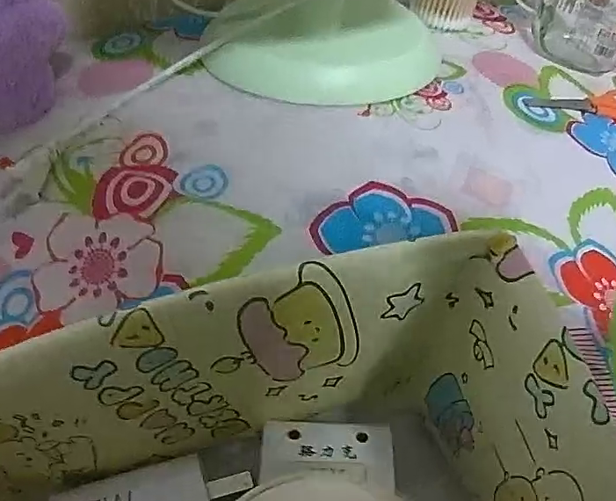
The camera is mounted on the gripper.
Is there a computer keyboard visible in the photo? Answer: No, there is not.
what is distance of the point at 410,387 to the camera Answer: 191 mm
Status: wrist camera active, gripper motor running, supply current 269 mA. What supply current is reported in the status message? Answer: The reported supply current is 269 mA.
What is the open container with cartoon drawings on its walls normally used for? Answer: Storing small items
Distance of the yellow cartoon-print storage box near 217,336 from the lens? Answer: 135 mm
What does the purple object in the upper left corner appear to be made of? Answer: Soft, fuzzy fabric
